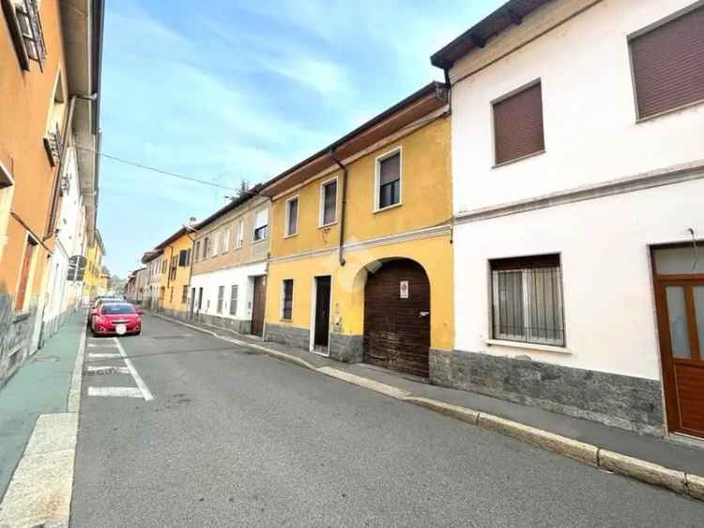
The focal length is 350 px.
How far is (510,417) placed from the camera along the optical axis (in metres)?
5.18

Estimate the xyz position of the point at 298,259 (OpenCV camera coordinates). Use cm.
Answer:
(-193, -15, 1261)

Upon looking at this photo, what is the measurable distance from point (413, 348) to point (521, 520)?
5.48 m

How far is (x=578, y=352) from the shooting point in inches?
208

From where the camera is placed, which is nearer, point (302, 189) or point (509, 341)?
point (509, 341)

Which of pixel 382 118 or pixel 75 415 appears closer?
pixel 75 415

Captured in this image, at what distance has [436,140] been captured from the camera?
8008 millimetres

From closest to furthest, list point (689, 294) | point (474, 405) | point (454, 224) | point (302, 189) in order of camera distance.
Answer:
point (689, 294)
point (474, 405)
point (454, 224)
point (302, 189)

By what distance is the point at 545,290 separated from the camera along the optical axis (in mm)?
5898

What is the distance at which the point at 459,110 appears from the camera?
754 centimetres

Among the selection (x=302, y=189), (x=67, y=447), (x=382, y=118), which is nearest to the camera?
(x=67, y=447)

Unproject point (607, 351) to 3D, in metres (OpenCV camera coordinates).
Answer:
(3.64, 1.25, 5.02)

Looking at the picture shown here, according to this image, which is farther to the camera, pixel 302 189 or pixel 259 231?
pixel 259 231

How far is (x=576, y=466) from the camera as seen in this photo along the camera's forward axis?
4.01 m

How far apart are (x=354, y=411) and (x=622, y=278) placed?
4.38 meters

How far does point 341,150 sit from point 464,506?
928 centimetres

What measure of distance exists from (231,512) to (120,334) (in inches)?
566

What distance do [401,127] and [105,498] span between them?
866cm

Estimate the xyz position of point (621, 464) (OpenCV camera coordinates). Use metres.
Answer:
(2.96, 2.20, 3.87)

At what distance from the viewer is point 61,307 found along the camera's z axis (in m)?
15.6

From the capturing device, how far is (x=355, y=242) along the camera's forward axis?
395 inches

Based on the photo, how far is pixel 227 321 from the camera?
17750 millimetres

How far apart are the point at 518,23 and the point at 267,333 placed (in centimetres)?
1199
